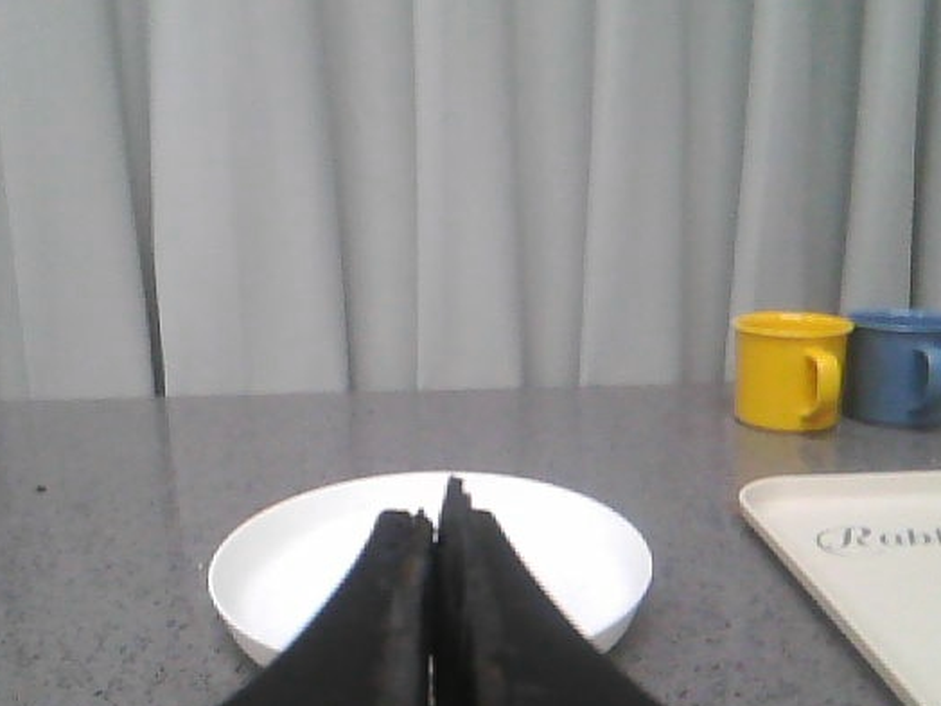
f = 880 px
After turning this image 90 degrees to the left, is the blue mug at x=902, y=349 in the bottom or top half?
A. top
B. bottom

A

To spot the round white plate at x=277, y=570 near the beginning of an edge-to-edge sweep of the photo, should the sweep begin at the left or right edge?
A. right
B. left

B

